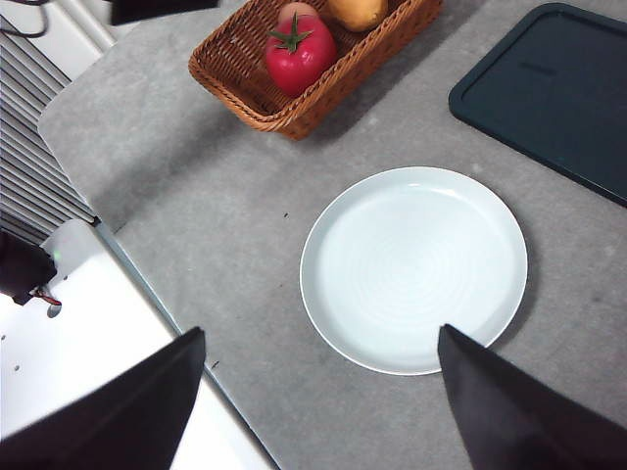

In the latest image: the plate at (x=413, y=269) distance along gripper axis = 23.7 cm
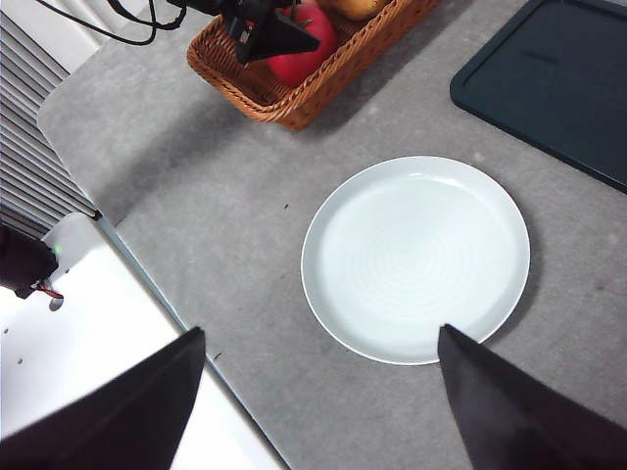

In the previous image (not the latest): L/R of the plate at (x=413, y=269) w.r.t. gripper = Right
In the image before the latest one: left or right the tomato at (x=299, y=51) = Left
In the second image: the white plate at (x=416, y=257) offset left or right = 8.1 cm to the right
